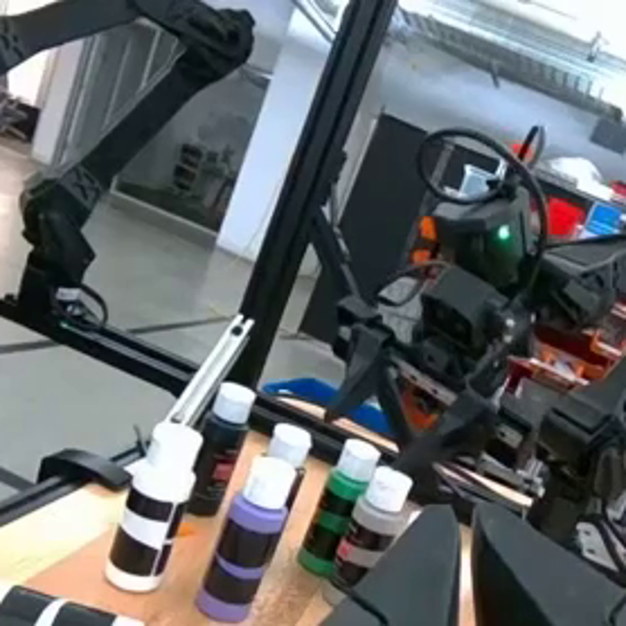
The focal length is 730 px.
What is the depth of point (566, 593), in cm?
7.5
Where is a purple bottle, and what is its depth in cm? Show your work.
Pixel: (255, 525)
Opposite edges: (217, 617), (280, 460)
Apparent span = √((280 − 217)² + (617 − 460)²) = 169 px
True span ≈ 10.2 cm
Distance = focal length × true span / apparent span = 730 × 10.2 / 169 = 44.1 cm
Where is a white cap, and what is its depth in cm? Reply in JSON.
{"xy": [235, 395], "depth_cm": 52.9}
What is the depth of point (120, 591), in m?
0.426
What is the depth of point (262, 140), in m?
4.660
